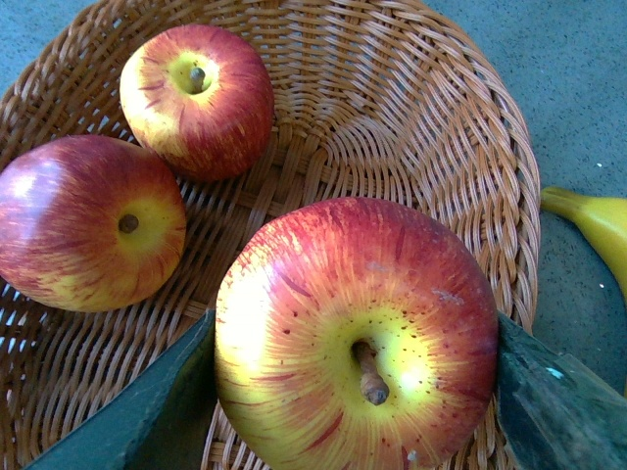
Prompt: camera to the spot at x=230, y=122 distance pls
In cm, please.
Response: about 16 cm

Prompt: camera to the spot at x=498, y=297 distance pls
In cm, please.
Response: about 16 cm

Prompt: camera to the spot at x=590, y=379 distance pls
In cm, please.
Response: about 7 cm

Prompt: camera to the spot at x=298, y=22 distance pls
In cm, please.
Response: about 22 cm

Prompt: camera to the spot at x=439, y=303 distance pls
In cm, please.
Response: about 8 cm

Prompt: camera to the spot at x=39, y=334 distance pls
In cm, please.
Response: about 18 cm

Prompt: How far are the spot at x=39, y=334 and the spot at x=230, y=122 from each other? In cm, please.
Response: about 13 cm

